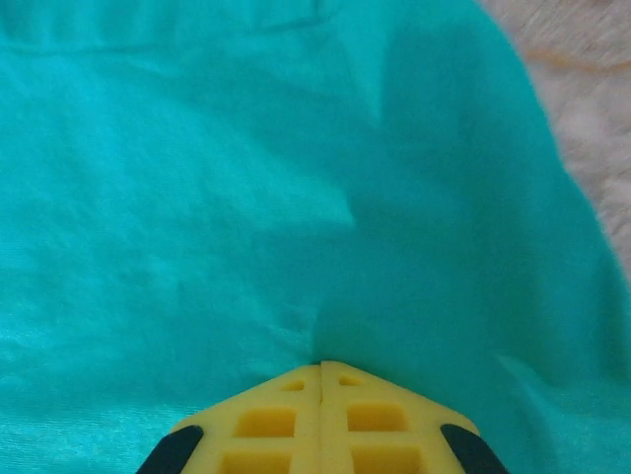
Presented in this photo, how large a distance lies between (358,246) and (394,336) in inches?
0.88

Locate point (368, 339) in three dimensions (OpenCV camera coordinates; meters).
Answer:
(0.012, 0.024, 0.090)

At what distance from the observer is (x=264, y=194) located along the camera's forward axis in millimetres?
93

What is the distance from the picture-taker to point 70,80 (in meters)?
0.099

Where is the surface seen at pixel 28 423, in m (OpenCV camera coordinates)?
(-0.076, 0.049, 0.100)

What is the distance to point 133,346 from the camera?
0.317ft

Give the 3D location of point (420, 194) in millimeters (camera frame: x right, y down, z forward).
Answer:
(24, -10, 89)

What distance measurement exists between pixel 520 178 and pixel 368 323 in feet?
0.157

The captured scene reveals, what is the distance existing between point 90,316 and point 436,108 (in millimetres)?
100

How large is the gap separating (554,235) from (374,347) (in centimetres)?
4.8

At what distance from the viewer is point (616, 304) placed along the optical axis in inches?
3.34

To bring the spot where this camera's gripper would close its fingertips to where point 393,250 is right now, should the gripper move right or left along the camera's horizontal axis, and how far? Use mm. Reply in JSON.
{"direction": "right", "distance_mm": 17}

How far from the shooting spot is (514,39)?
0.290 ft

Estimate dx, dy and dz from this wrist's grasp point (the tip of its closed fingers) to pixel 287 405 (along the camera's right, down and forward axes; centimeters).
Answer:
(-0.7, -0.4, -2.2)

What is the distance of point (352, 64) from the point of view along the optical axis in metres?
0.090

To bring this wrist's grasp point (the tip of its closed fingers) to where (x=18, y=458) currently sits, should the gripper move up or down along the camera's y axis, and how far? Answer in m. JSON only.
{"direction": "down", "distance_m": 0.023}

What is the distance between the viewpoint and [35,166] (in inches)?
3.93

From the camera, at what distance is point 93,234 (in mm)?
98

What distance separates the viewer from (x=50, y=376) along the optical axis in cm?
9.8

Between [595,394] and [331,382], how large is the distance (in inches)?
2.36

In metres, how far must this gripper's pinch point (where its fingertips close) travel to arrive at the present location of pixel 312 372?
0.011
